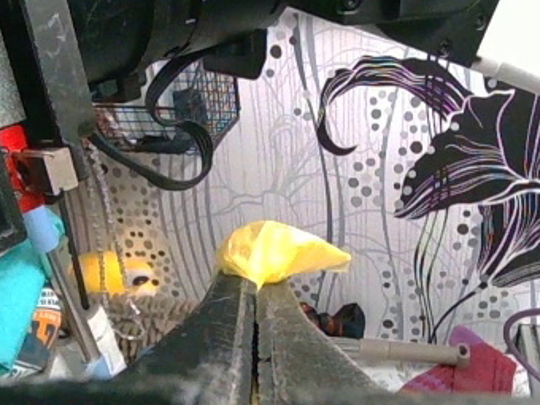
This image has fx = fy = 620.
Input: Distance of the surface at (224,212) from the lens?
Output: 895 millimetres
Input: I'd like to know the distance between the surface at (151,278) and the surface at (224,212).
Output: 191 millimetres
Input: Report the point-to-point distance between the surface at (370,226) and the surface at (534,199).
Output: 210 millimetres
Input: Need depth of the surface at (501,337) from the camera.
Output: 879 millimetres
Input: Is the surface at (464,153) set back farther from the camera than the surface at (151,278)? Write 1 for yes and 0 for no.
Output: 0
Input: Estimate the camera's range to the surface at (534,199).
Output: 773 millimetres
